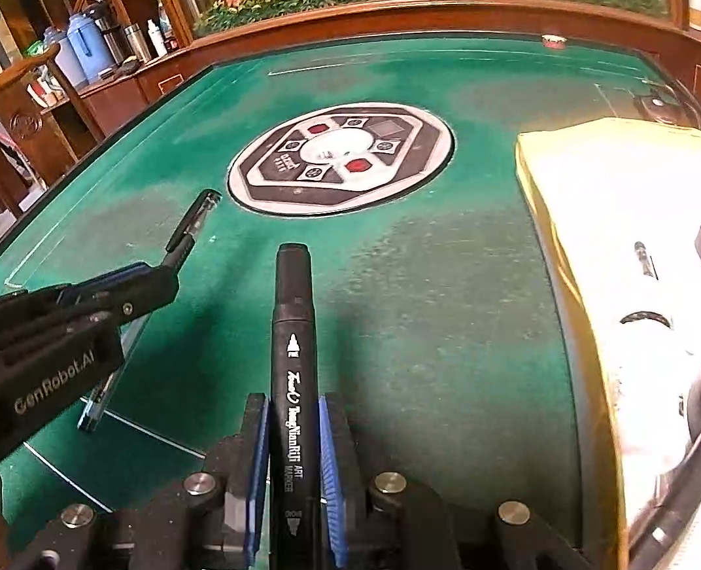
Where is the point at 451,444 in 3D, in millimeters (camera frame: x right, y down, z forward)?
(41, 62, 147)

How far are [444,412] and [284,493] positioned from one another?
0.272 ft

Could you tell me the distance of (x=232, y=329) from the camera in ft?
0.683

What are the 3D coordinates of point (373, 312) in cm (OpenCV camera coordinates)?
(1.1, 1.4, 20.1)

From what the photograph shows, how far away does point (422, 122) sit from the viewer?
339mm

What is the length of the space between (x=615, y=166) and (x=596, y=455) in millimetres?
192

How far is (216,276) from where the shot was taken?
0.791ft

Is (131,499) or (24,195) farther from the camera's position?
(24,195)

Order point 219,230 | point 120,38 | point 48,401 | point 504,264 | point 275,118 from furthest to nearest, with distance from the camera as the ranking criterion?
1. point 120,38
2. point 275,118
3. point 219,230
4. point 504,264
5. point 48,401

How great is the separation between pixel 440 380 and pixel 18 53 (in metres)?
2.397

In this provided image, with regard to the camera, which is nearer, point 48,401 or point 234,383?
point 48,401

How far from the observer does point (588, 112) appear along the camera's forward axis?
31.9cm

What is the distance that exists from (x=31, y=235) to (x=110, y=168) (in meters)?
0.136

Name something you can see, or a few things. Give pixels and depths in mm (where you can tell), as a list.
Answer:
- gold-edged box (578, 226)
- black art marker (293, 383): 119 mm

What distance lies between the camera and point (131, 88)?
4.258 feet

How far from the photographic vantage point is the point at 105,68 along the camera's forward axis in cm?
136.0

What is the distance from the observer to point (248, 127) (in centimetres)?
40.9

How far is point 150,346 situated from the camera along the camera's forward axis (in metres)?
0.208
